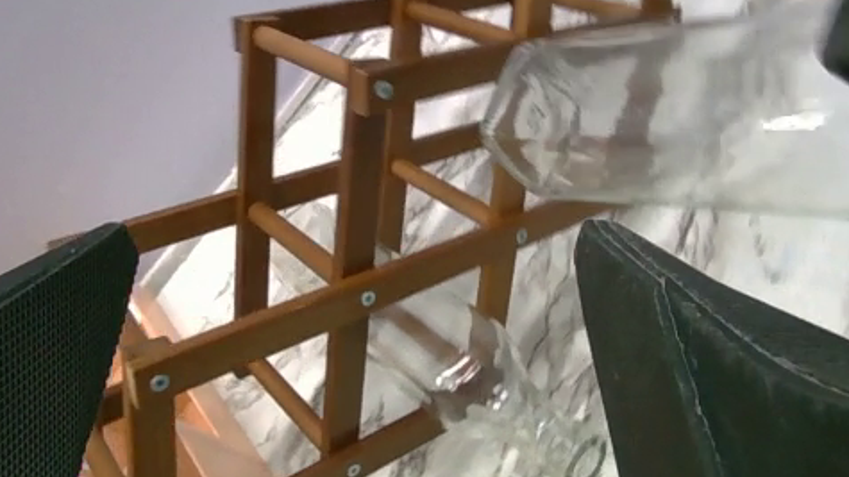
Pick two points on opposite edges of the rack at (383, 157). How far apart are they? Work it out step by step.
Actual size ≈ 18.8 cm
Endpoints: (238, 51), (515, 255)
Apparent size = √((515 - 238)² + (255 - 51)²) = 344 px
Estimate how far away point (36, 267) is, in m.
0.11
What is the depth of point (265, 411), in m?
0.57
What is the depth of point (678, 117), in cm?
25.9
